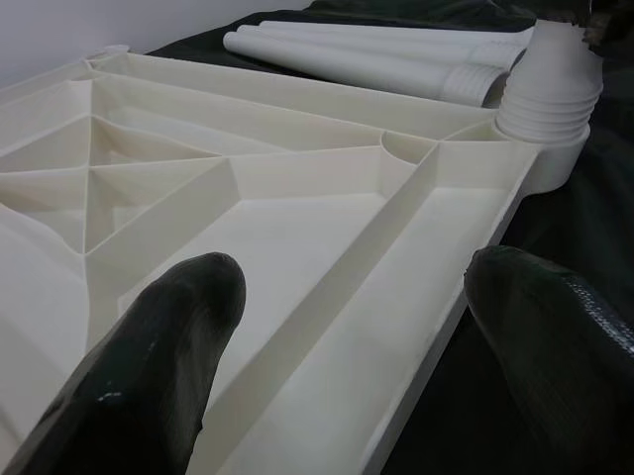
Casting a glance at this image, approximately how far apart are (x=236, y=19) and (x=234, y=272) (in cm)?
61.3

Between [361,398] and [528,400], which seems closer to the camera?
[528,400]

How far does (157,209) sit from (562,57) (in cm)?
22.5

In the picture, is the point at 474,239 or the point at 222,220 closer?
the point at 474,239

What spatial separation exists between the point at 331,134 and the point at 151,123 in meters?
0.187

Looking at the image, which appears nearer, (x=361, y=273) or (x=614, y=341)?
(x=614, y=341)

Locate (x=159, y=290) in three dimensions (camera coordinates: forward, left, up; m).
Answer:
(0.072, 0.029, -0.009)

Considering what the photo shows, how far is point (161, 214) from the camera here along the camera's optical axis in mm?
218

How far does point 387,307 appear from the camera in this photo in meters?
0.179

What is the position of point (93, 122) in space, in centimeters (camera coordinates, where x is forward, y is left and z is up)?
(31.7, 18.3, 9.5)

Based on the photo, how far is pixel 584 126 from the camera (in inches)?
8.85

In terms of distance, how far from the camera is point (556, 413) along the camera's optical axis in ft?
0.227

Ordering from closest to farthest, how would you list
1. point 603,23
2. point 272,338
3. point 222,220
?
1. point 272,338
2. point 603,23
3. point 222,220

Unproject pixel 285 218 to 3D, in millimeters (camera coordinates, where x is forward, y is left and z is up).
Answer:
(243, 22, 14)

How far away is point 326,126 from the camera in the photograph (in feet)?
0.882

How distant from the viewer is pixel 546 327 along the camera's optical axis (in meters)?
0.071

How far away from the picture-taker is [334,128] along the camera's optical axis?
10.47 inches

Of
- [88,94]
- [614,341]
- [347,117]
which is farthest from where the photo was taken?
[88,94]

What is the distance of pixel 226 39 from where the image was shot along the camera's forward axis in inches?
19.23

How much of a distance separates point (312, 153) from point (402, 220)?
69 mm

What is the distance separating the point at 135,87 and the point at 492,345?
384 mm

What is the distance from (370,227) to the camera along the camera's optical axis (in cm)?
18.6
